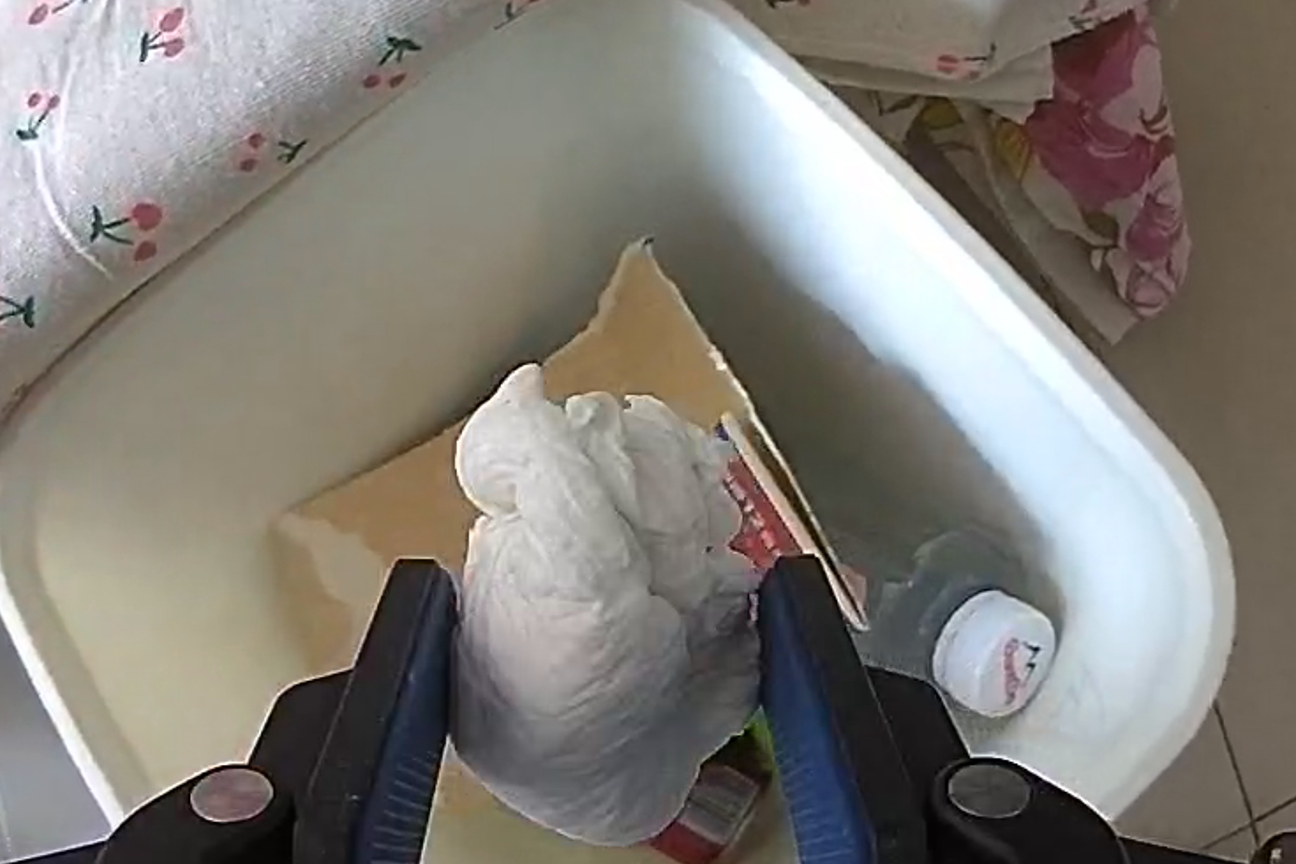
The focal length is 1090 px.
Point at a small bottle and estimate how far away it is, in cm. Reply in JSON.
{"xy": [993, 653], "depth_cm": 25.9}
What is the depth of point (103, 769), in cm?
20.7
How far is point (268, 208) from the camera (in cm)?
23.6
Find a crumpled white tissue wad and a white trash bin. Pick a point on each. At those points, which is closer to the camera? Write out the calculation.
Crumpled white tissue wad: pixel (605, 626), depth ≈ 9.8 cm
White trash bin: pixel (963, 320), depth ≈ 22.2 cm
Compare the depths: 9.8 < 22.2
Closer: crumpled white tissue wad
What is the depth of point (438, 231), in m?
0.272
